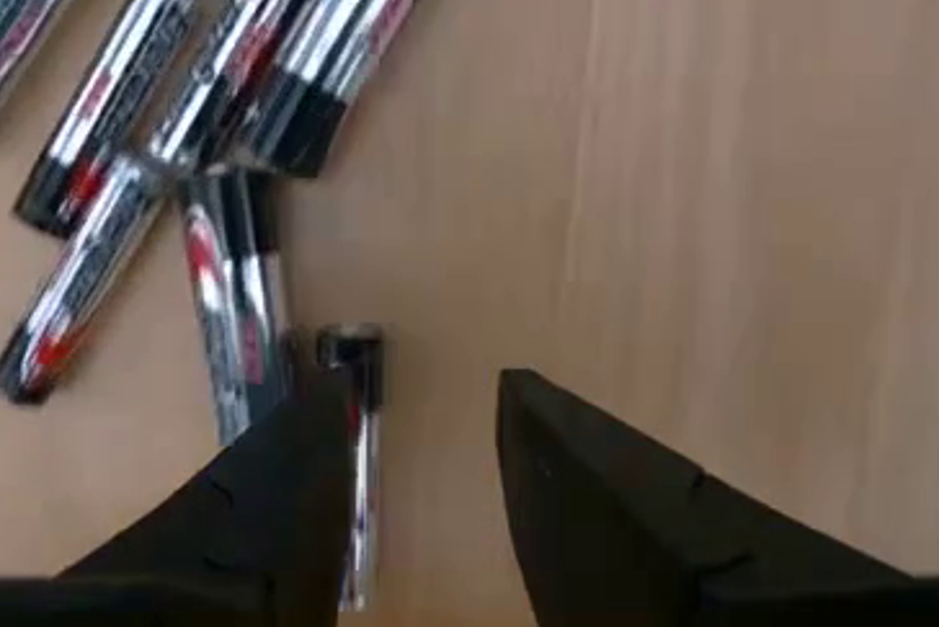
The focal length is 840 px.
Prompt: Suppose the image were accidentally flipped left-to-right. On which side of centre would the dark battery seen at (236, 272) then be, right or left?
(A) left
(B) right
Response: B

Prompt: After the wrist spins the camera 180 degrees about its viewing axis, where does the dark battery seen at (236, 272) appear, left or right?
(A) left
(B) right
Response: B

